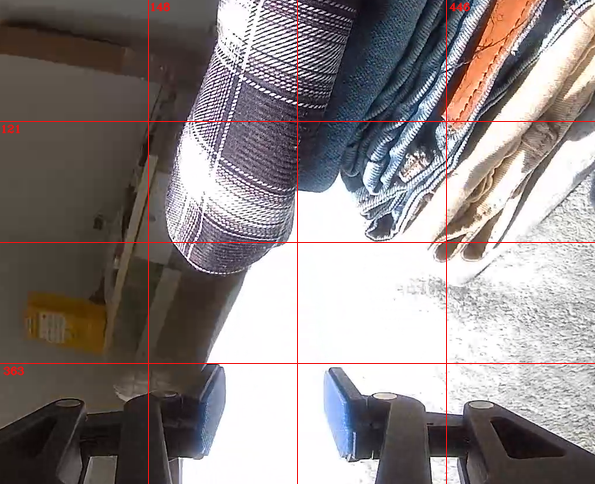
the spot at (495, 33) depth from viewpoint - 0.130 meters
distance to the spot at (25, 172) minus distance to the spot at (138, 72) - 0.183 meters
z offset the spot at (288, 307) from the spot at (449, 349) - 0.204 meters
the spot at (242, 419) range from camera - 0.437 meters
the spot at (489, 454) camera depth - 0.069 meters
